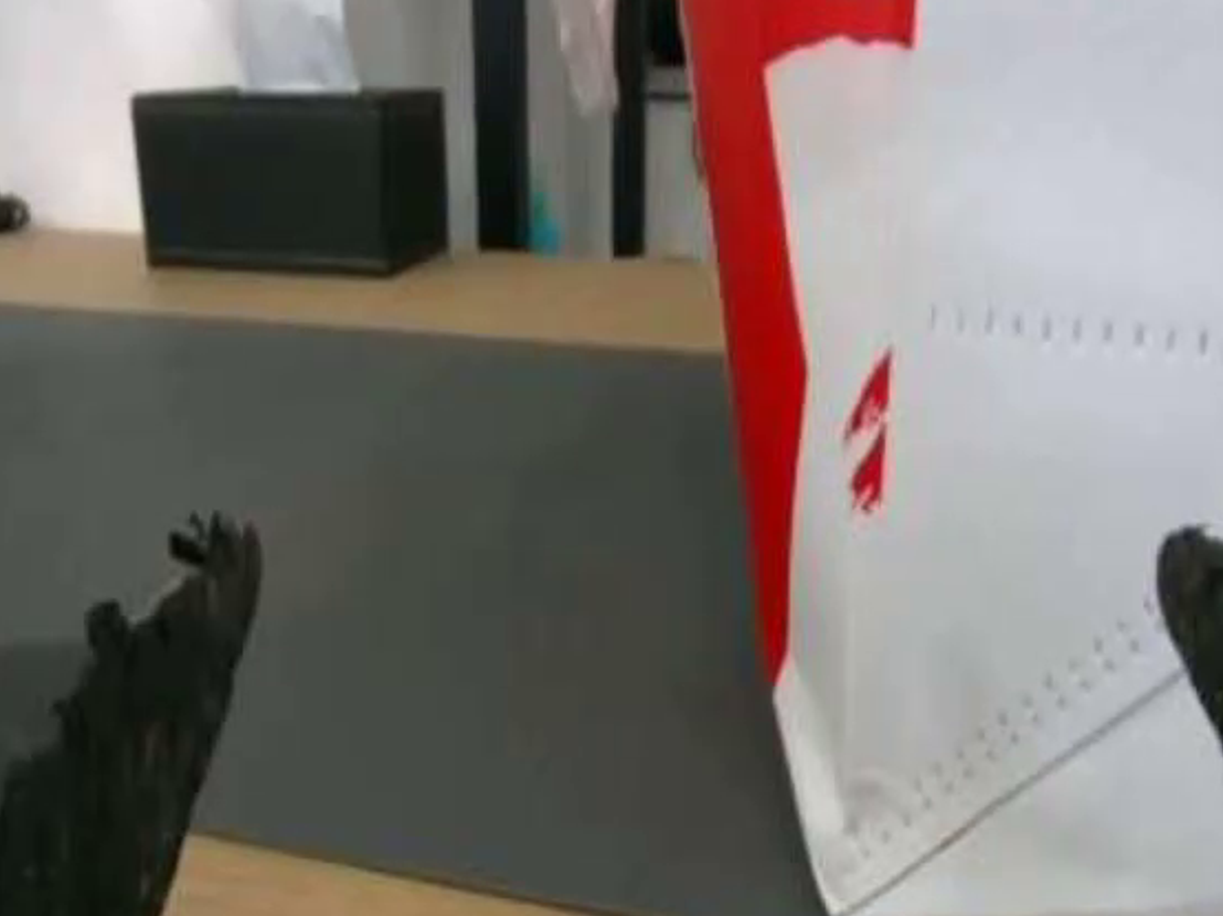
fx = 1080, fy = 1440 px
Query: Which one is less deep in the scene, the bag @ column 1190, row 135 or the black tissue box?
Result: the bag
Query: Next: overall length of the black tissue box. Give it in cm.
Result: 22.9 centimetres
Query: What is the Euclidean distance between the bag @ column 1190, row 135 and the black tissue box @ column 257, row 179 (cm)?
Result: 72.0 centimetres
